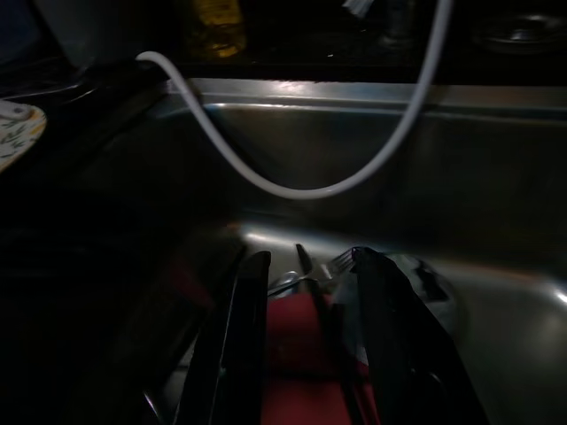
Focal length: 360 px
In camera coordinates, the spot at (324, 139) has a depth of 36.2 cm.
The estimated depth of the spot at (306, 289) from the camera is 42.7 cm.
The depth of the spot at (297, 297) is 42.0 cm.
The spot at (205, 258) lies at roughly 46.1 cm from the camera.
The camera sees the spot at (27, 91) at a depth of 37.9 cm.
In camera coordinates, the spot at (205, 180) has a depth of 43.4 cm.
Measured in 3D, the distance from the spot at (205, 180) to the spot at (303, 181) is 12.2 cm.
